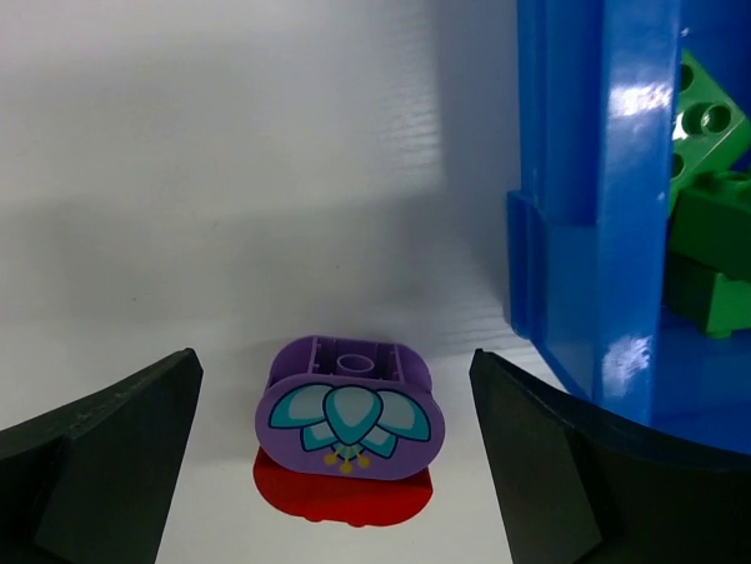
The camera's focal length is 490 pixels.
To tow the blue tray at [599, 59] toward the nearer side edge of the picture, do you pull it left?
No
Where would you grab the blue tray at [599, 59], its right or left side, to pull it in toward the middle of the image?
Left
